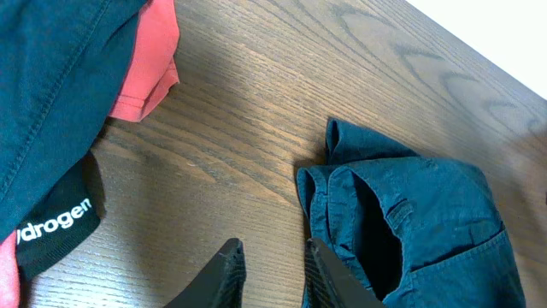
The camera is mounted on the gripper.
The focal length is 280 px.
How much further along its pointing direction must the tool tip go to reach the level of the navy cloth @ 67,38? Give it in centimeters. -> 12 centimeters.
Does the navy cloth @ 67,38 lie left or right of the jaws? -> Left.
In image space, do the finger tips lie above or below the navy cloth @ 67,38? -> Below.
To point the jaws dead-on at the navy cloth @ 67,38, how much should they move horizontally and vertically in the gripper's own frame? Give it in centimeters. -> Left by 13 centimeters; up by 6 centimeters.
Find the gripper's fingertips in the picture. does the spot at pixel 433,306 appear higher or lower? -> Lower.
